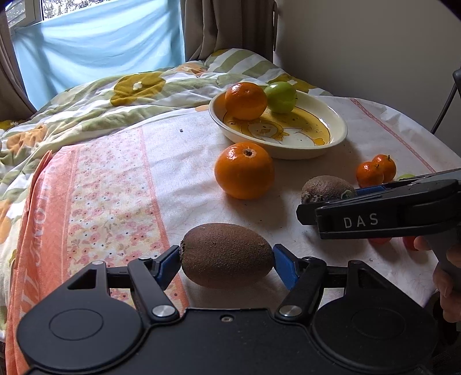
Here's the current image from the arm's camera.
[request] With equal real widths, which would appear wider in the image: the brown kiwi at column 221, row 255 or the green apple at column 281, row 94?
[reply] the brown kiwi
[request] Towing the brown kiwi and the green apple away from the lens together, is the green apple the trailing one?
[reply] no
